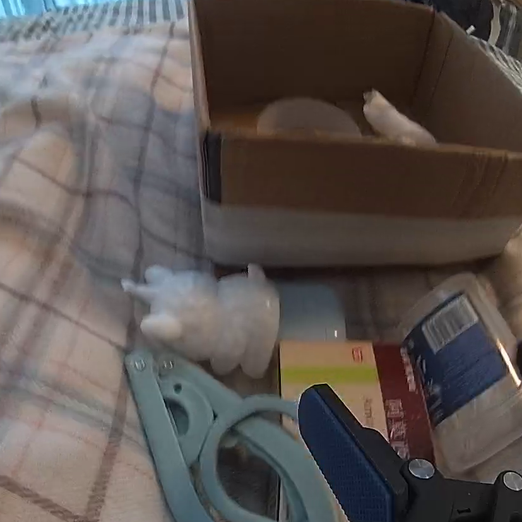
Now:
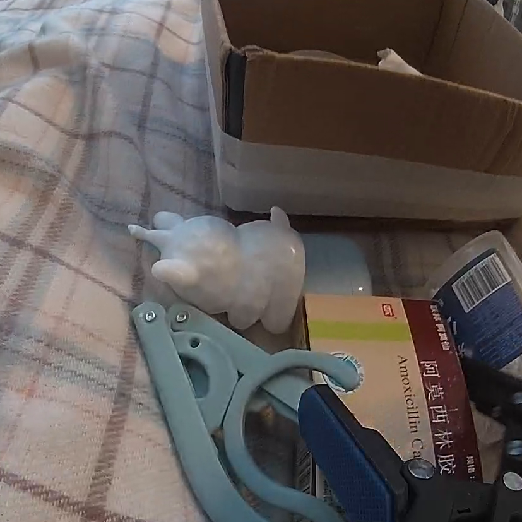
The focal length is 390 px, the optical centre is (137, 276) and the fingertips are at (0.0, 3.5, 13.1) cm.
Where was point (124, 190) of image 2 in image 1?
[120, 247]
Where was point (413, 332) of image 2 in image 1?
[380, 375]
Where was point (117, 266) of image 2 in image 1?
[113, 317]
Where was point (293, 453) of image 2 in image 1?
[266, 483]
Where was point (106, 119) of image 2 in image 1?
[103, 177]
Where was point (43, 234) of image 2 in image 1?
[47, 290]
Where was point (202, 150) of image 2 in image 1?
[193, 203]
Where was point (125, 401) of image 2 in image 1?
[118, 435]
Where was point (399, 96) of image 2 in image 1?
[367, 163]
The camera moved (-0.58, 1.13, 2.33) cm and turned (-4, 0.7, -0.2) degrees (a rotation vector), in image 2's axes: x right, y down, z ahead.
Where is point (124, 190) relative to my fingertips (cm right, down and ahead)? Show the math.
In image 1: (120, 247)
Lens distortion: small
Corrected for the turn = (120, 247) rotated by (4, -0.7, 0.2) degrees = (115, 219)
Disparity in y = 219 - 190 = 29 px
Pixels from centre = 219 - 276 = -57 px
Depth = (focal length · move down - pixels from centre · move ahead) / disparity = (390 · 1.13 - (-57) · 2.33) / 29 = (440.7 - (-132.81)) / 29 = 573.51 / 29 = 19.8 cm
Right of the camera = (x - centre x) · depth / focal length = (124 - 137) · 19.8 / 390 = -0.7 cm
Down from the camera = (y - centre y) · depth / focal length = (190 - 276) · 19.8 / 390 = -4.4 cm
Offset = (right, down, depth) - fingertips = (-0.7, -4.4, 19.8) - (0.0, 3.5, 13.1) = (-0.7, -7.9, 6.7) cm
Between the fingers? no
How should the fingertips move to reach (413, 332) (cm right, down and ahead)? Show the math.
In image 1: (380, 375)
Lens distortion: too large to triangulate
Depth ≈ 13.5 cm
Right of the camera ≈ 11.8 cm
Down from the camera ≈ 2.4 cm
Offset = (right, down, depth) - fingertips = (11.8, 2.4, 13.5) - (0.0, 3.5, 13.1) = (11.8, -1.1, 0.4) cm
Between the fingers? no
